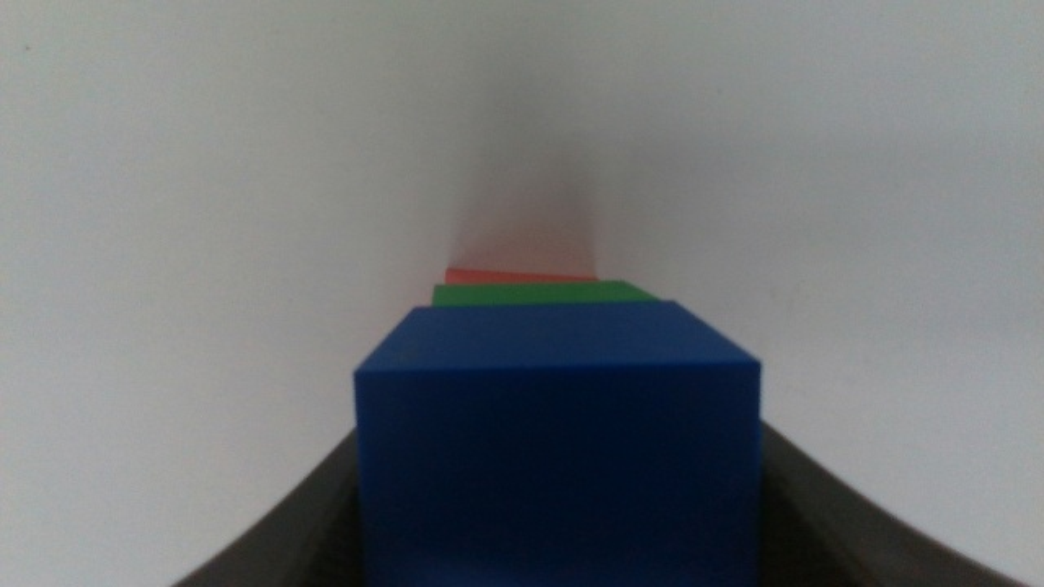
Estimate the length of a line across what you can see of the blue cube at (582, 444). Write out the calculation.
True size ≈ 5.2 cm
Endpoints: (359, 444), (759, 444)
Size in the image = 759 - 359 = 400 px
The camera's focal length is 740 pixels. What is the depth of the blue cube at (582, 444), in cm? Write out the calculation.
Distance = focal length * true size / size in the image = 740 * 5.2 / 400 = 9.6 cm
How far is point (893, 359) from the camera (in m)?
0.25
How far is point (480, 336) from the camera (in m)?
0.12
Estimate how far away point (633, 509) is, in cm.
9.8
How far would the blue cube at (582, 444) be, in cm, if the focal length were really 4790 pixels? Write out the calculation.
Distance = focal length * true size / size in the image = 4790 * 5.2 / 400 = 62.3 cm
